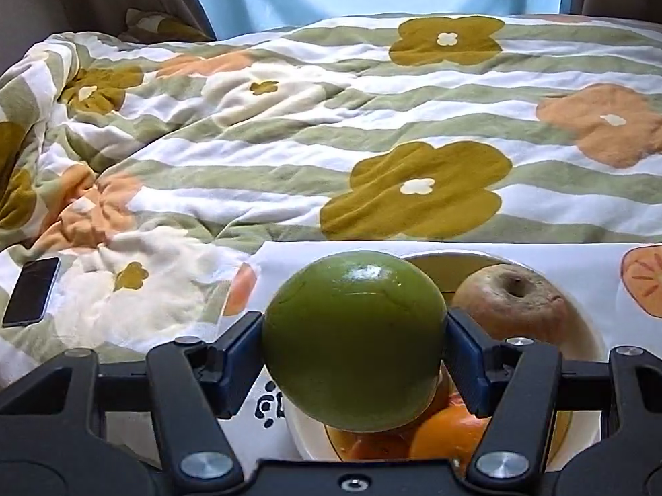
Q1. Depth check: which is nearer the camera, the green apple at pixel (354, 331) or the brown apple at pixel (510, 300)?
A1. the green apple

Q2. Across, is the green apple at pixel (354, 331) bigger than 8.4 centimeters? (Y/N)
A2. N

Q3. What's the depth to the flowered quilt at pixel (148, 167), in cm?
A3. 91 centimeters

